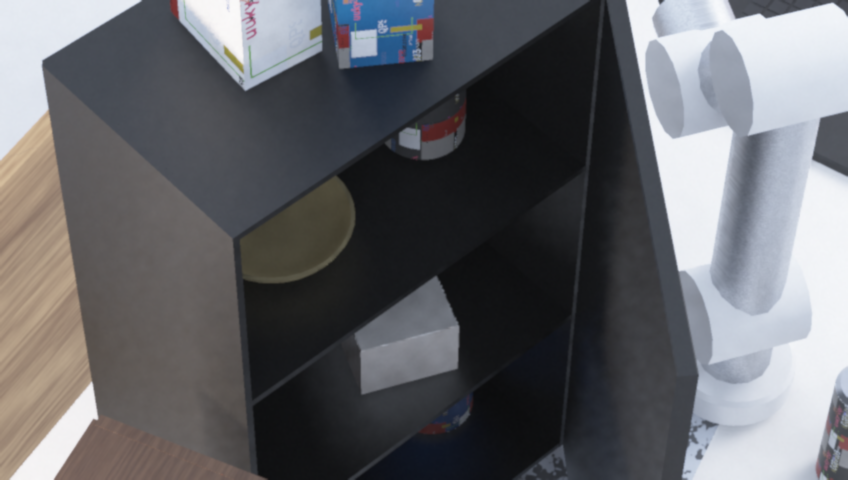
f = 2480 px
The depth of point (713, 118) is 2.03 metres.
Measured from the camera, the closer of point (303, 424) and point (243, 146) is point (243, 146).
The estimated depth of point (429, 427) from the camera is 2.19 metres.
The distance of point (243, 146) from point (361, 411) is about 0.39 metres.
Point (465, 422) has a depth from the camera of 2.21 metres.
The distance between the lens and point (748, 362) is 2.18 metres.
